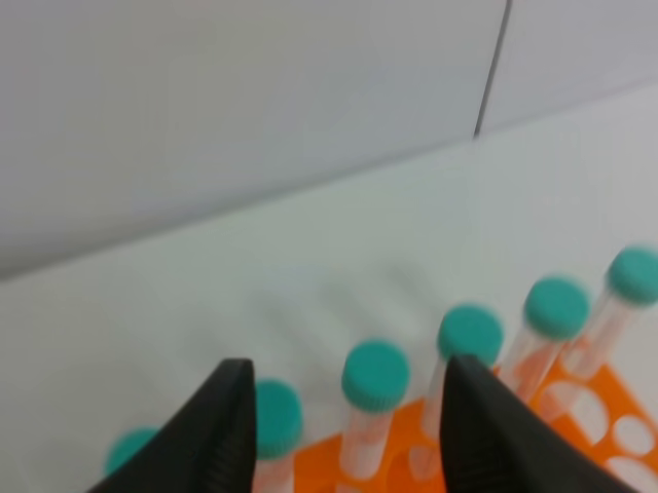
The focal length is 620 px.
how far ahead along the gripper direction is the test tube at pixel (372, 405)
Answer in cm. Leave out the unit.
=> 6
